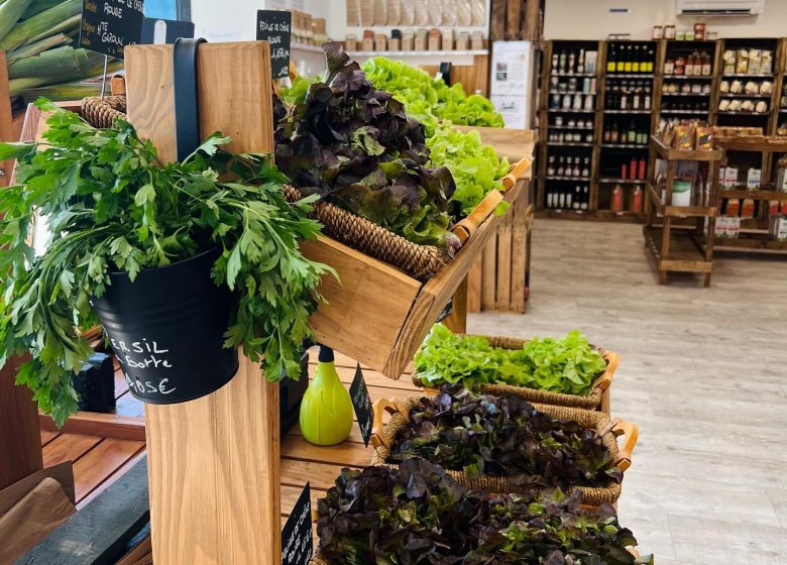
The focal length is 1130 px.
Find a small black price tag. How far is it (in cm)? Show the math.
Location: (362, 405)
Edges: (358, 363), (367, 446)
Size in pixels = √((367 − 358)² + (446 − 363)²) = 83 px
Real size ≈ 16.3 cm
Depth = focal length × real size ÷ size in pixels = 1130 × 16.3 ÷ 83 = 221.9 cm
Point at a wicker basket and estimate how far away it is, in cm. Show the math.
Location: (345, 220)
Edges: (82, 114), (463, 241)
Size in pixels = √((463 − 82)² + (241 − 114)²) = 402 px
Real size ≈ 51.4 cm
Depth = focal length × real size ÷ size in pixels = 1130 × 51.4 ÷ 402 = 144.5 cm
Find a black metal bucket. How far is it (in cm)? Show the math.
Location: (171, 330)
Edges: (152, 269), (189, 399)
Size in pixels = √((189 − 152)² + (399 − 269)²) = 135 px
Real size ≈ 15.8 cm
Depth = focal length × real size ÷ size in pixels = 1130 × 15.8 ÷ 135 = 132.3 cm
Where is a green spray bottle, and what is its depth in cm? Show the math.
Location: (326, 405)
Edges: (326, 347), (326, 444)
Size in pixels = 444 − 347 = 97 px
Real size ≈ 19.1 cm
Depth = focal length × real size ÷ size in pixels = 1130 × 19.1 ÷ 97 = 222.5 cm
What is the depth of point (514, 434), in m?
2.183
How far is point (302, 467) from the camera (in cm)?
216.1
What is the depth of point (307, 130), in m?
1.506
